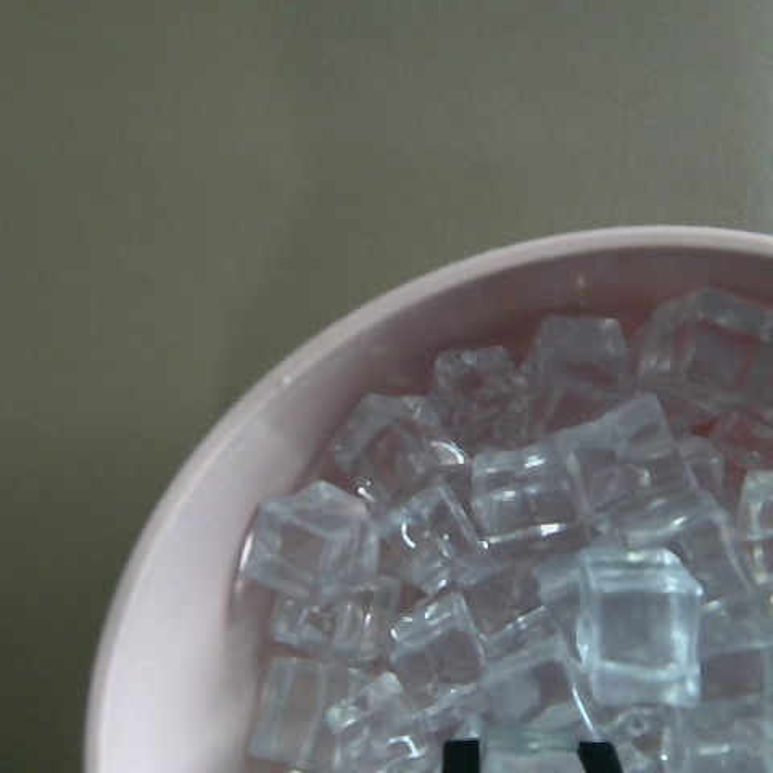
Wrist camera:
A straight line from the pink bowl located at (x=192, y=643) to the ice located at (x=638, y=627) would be nine centimetres long.
